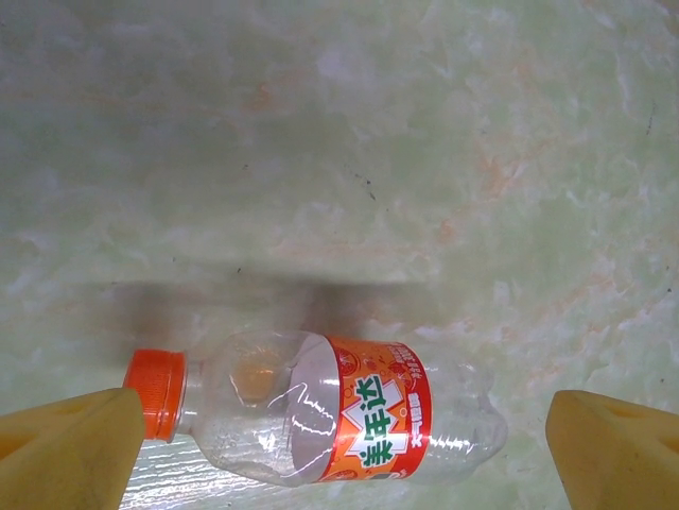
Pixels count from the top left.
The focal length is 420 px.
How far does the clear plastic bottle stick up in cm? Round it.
Roughly 6 cm
